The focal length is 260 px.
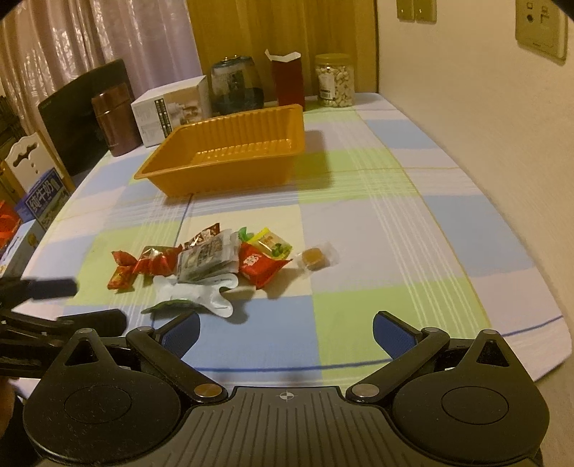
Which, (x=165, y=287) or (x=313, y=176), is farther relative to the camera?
(x=313, y=176)

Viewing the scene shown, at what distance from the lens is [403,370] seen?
6.4cm

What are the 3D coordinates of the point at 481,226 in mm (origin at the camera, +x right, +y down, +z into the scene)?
(261, -32, 288)

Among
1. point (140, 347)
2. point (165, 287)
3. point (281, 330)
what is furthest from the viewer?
point (165, 287)

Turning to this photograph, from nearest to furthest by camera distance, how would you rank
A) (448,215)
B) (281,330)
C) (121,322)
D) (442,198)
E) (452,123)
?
1. (121,322)
2. (281,330)
3. (448,215)
4. (442,198)
5. (452,123)

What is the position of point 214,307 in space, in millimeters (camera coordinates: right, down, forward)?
(-67, 54, 242)

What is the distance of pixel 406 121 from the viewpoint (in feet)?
1.705

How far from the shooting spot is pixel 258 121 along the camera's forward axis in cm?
48.1

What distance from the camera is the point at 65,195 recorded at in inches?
31.50

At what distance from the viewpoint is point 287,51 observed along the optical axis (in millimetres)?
584

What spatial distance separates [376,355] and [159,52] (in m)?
1.732

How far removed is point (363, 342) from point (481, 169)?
337mm

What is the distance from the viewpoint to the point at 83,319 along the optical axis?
12.3cm

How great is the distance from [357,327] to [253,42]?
0.718 meters

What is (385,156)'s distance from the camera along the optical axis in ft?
1.386

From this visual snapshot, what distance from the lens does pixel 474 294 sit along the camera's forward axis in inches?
9.03

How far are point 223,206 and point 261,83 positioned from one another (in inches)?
16.03

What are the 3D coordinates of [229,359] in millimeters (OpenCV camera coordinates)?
(-51, 99, 225)

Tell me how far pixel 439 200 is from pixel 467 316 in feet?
0.594

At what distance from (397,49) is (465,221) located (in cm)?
48.3

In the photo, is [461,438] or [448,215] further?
[448,215]

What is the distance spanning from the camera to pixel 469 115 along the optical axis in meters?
0.322

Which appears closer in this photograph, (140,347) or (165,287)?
(140,347)
